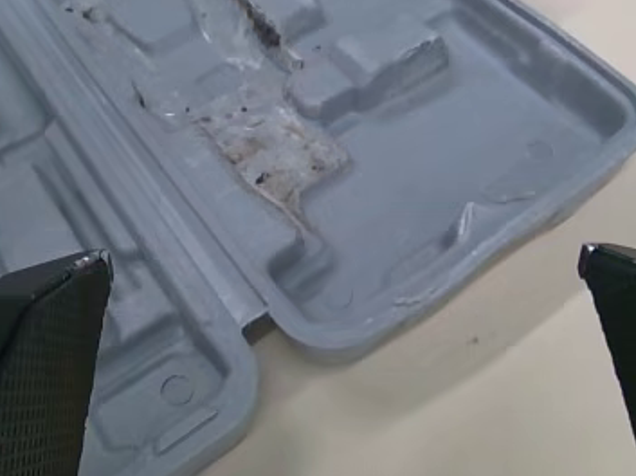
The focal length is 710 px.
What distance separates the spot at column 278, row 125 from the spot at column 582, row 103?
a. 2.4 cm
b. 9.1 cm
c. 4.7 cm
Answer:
b
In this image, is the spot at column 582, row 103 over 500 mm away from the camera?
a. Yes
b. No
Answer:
b
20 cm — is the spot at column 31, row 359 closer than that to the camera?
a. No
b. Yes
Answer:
b
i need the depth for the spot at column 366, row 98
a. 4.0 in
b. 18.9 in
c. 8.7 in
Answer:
c
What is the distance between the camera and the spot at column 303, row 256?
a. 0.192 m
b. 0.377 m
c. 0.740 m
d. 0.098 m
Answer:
a
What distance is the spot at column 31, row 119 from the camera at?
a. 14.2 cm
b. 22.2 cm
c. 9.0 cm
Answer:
b
